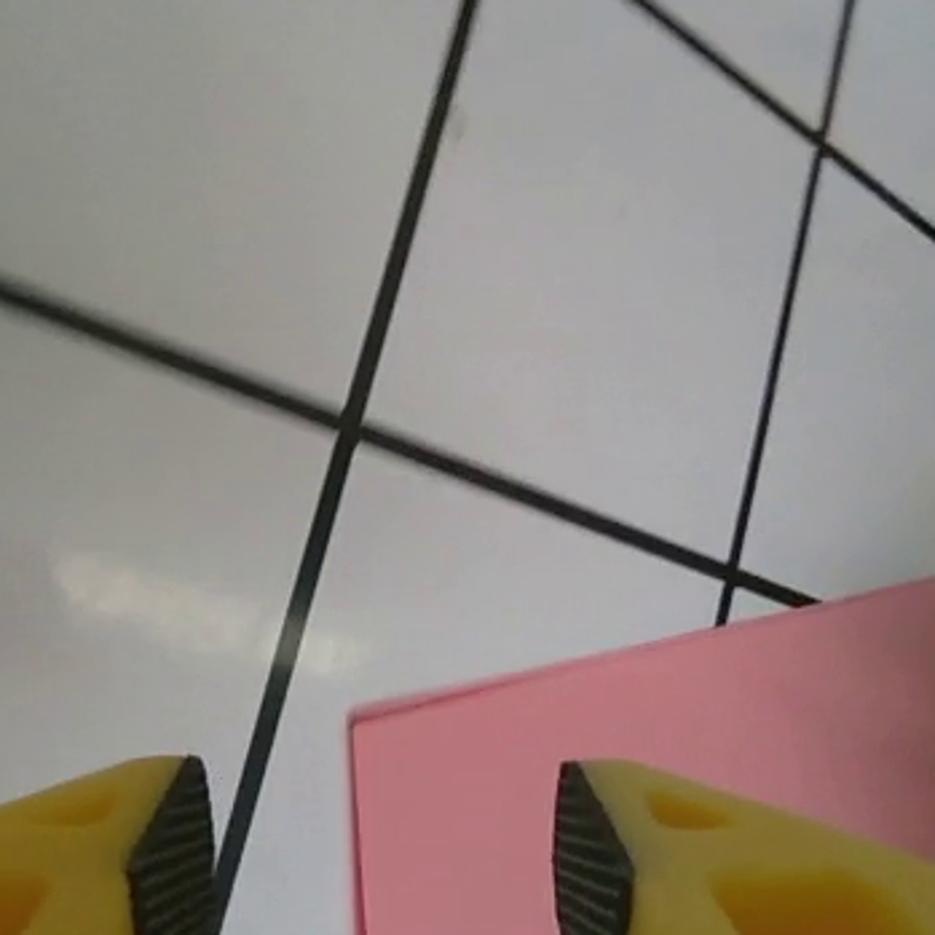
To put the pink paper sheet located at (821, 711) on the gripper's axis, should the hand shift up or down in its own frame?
down

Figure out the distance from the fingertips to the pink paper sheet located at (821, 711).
7.1 inches

